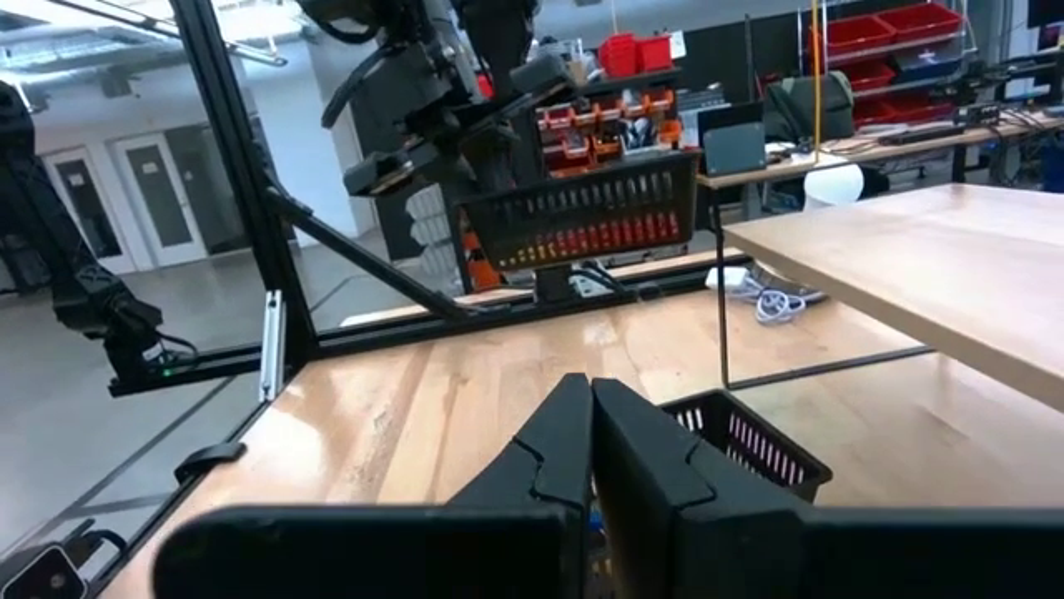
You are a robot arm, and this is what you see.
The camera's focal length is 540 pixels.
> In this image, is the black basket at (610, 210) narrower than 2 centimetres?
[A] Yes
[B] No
B
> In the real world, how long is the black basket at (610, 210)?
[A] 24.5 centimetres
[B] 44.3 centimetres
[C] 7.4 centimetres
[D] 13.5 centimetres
D
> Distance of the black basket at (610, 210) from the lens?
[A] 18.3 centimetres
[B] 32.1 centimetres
B
